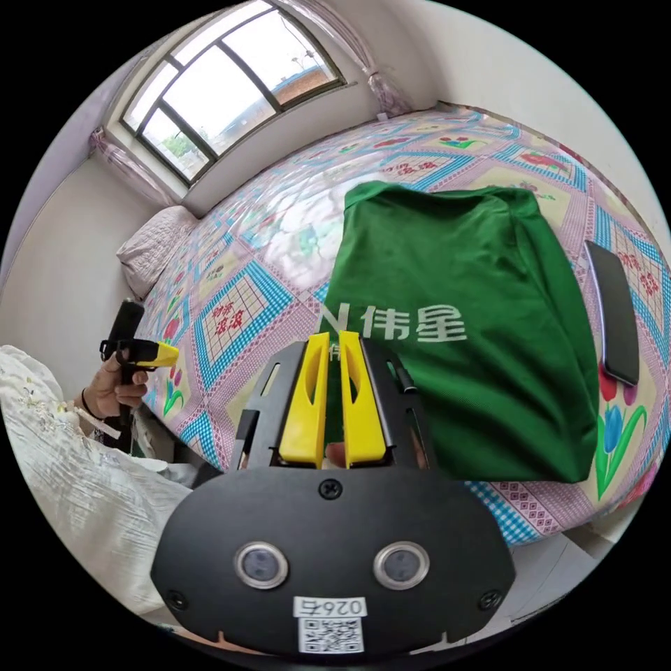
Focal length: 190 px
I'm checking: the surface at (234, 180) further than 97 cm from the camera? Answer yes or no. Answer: yes
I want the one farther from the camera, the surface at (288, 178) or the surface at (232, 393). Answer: the surface at (288, 178)
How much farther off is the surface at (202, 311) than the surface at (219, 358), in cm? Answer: approx. 14.2 cm
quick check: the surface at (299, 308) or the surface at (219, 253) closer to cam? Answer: the surface at (299, 308)
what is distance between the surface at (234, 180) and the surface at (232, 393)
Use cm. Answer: approx. 241.1 cm
